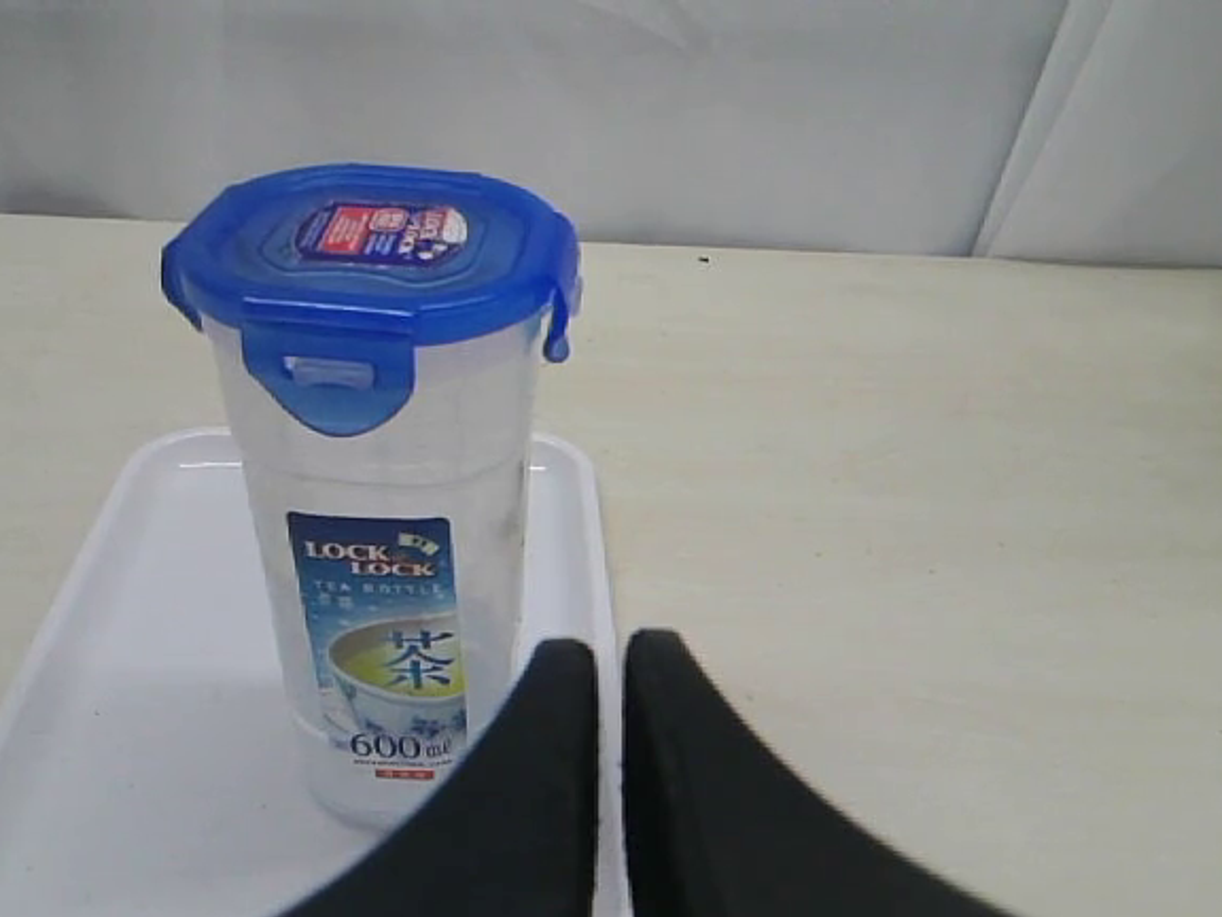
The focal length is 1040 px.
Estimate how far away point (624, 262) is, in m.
0.664
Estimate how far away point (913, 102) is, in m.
0.630
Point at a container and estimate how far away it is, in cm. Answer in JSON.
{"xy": [380, 306], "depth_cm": 19.2}
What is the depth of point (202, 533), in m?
0.415
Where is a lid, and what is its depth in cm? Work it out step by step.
Pixel: (416, 255)
Edges: (179, 236), (576, 272)
Size in the image = sqrt((576 - 179)**2 + (272 - 236)**2) = 399 px
Physical size ~ 8.1 cm
Depth = focal length * physical size / size in the image = 1040 * 8.1 / 399 = 21.1 cm
